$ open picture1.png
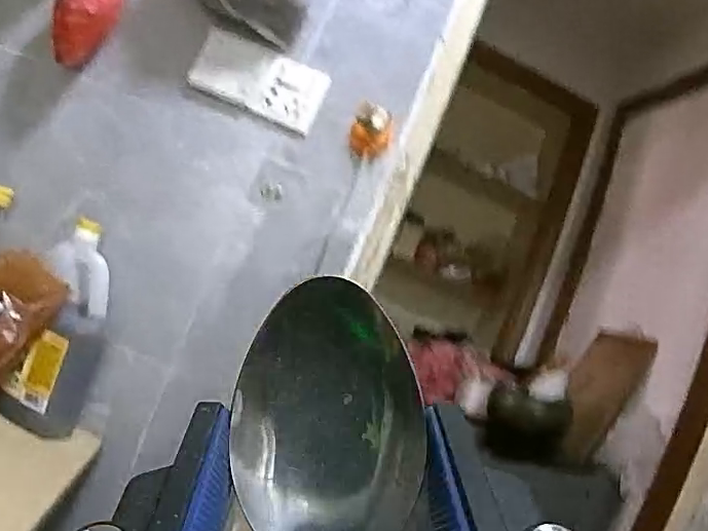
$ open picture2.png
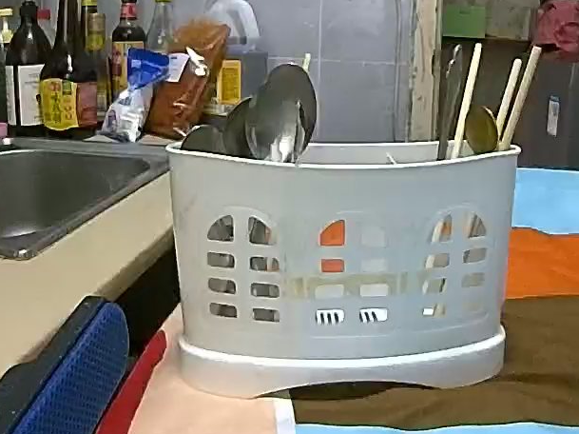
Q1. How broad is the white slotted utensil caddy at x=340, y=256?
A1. 17.4 cm

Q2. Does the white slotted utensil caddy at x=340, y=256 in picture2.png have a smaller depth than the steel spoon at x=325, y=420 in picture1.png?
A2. no

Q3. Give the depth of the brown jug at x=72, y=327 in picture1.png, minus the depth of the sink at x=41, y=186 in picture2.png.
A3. -13.2 cm

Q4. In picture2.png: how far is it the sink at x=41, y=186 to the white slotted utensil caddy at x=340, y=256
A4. 71.5 cm

